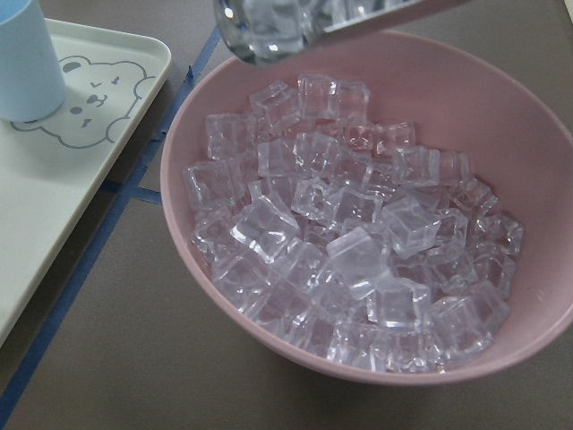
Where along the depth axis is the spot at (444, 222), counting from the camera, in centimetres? 22.7 centimetres
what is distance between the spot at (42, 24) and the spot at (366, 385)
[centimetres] 31.9 centimetres
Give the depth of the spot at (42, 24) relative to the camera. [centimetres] 29.0 centimetres
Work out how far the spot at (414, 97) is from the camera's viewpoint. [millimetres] 264 millimetres
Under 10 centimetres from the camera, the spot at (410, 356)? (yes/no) no
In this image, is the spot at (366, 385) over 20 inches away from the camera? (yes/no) no
